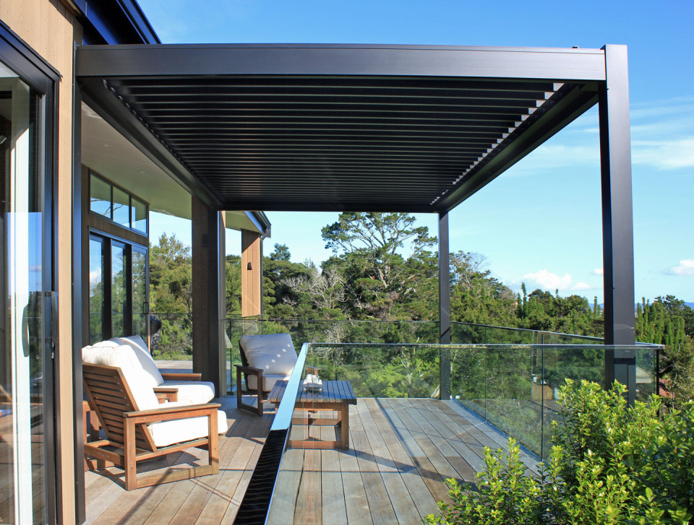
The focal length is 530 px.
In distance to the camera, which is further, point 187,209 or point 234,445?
point 187,209

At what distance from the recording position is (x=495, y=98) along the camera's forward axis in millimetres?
3449

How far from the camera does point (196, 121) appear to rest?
399cm

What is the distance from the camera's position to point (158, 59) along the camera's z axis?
313cm

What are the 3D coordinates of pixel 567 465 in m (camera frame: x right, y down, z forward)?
(0.93, 0.86, 2.25)

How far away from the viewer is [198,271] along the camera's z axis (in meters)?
7.09

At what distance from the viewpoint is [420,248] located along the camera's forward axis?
20234 mm

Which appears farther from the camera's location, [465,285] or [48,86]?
[465,285]

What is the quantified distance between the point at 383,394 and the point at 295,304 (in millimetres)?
16819

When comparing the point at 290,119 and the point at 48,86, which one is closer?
the point at 48,86

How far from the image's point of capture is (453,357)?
4.27m

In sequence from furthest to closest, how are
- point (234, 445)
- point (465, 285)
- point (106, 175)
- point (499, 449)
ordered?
point (465, 285), point (106, 175), point (234, 445), point (499, 449)

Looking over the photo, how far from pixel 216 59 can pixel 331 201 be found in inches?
156

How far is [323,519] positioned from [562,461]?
3.35 feet

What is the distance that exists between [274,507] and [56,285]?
225 centimetres

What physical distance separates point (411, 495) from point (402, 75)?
7.67 ft

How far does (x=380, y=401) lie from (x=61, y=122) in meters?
2.73

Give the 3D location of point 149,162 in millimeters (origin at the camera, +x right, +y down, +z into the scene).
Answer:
(-2343, -1191, 6309)

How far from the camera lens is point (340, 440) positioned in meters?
2.67

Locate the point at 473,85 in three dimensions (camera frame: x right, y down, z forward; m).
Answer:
(0.79, -1.10, 3.30)

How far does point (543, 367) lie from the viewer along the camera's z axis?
364 cm

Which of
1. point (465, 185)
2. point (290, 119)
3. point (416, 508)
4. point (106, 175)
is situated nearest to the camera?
point (416, 508)

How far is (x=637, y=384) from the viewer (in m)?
3.12
